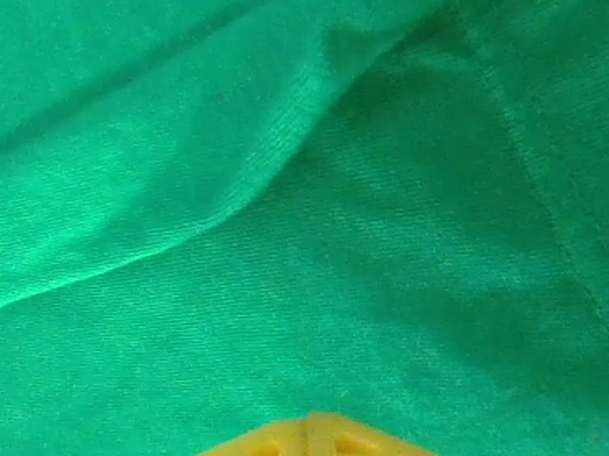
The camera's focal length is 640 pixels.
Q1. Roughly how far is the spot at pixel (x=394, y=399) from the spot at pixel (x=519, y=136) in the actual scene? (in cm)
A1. I'd say 5.1 centimetres.

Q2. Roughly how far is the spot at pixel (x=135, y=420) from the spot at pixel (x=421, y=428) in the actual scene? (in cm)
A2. I'd say 6.7 centimetres.

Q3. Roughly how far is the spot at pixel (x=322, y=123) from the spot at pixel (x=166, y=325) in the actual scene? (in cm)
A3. I'd say 5.6 centimetres.

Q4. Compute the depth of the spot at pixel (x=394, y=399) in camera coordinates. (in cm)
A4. Estimated at 11.7 centimetres.

